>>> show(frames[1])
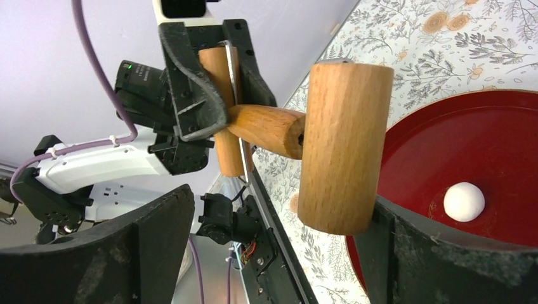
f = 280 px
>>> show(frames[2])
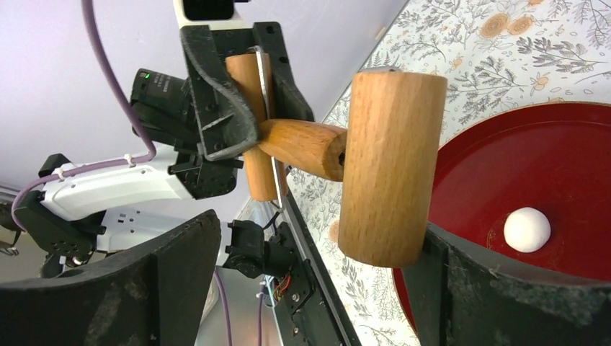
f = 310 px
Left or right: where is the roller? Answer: right
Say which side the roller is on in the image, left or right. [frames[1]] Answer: right
